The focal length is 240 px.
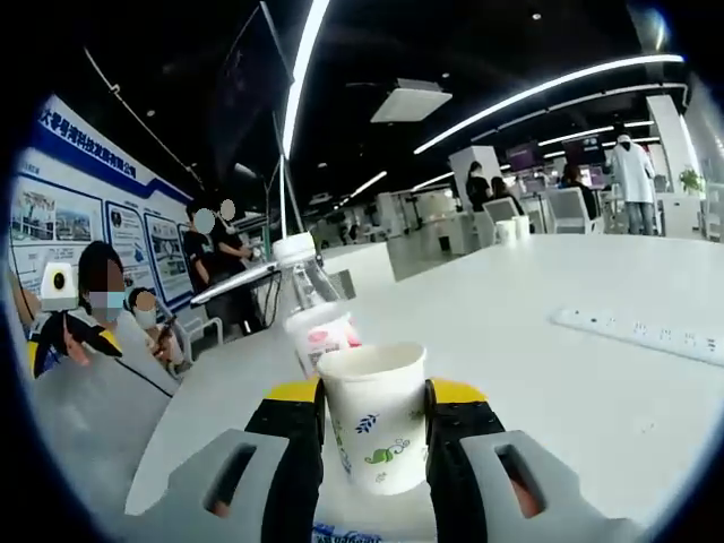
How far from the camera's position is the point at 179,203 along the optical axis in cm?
270.7

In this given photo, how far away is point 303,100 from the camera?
232.4cm

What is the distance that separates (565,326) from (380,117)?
142.29 inches

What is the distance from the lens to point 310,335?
16.2 cm

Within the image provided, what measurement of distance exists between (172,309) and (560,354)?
3.046 meters

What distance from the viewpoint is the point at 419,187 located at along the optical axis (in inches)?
205.85

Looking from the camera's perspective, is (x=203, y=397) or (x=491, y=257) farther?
(x=491, y=257)

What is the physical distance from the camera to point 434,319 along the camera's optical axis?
37.6cm

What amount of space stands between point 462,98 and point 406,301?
4.005m

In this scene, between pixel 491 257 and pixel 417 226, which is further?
pixel 417 226

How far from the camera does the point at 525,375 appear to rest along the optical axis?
0.186m

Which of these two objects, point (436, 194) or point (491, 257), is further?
point (436, 194)

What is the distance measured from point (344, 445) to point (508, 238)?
81.6 centimetres

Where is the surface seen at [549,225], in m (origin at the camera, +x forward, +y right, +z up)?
(2.642, 2.469, 0.707)

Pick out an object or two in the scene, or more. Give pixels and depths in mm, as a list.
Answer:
- paper cup (373,430): 89 mm

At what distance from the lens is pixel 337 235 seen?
4.962 meters

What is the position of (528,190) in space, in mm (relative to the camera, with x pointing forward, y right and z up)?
(2734, 2222, 1222)

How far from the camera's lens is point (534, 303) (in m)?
0.312
